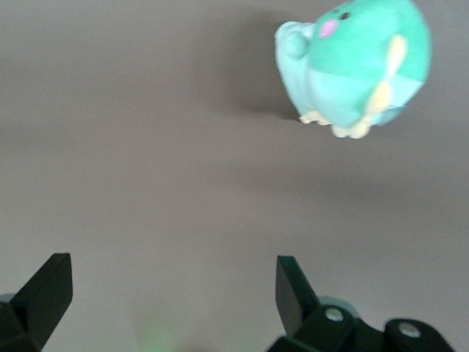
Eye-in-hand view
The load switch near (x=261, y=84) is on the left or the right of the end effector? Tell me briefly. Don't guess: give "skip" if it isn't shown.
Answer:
skip
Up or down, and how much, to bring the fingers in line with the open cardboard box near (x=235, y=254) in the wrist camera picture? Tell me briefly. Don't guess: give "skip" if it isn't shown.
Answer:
skip
Point to the green plush dinosaur. Don't guess: give "skip" if it isn't shown.
Answer:
(x=356, y=65)
